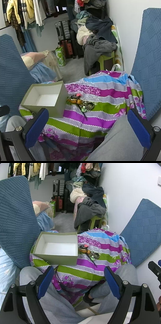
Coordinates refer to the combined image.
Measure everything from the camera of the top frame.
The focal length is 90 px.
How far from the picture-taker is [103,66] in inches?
38.76

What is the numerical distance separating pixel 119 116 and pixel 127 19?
0.75m

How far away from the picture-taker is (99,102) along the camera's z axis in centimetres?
50.6

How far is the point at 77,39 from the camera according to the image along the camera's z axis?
4.850 ft

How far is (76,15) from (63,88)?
5.571 ft

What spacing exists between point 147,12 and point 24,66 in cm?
84.3

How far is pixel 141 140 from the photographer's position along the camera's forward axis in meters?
0.06

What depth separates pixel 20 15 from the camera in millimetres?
1022

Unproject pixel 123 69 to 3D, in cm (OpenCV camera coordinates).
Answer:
(50.4, -13.6, 101.3)

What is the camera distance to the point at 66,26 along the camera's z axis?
159.8 centimetres

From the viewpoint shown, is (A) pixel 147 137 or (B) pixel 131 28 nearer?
(A) pixel 147 137

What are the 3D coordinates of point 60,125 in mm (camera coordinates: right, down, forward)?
(-107, 229, 430)

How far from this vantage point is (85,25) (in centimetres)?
120.8

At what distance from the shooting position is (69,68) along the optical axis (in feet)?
5.63

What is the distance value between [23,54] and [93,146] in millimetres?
976

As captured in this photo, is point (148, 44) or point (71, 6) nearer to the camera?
point (148, 44)

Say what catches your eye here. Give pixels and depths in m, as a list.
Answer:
- green stool (101,64): 0.970 m
- box (45,97): 0.618 m

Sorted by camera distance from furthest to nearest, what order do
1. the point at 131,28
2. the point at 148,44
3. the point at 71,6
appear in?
the point at 71,6 → the point at 131,28 → the point at 148,44
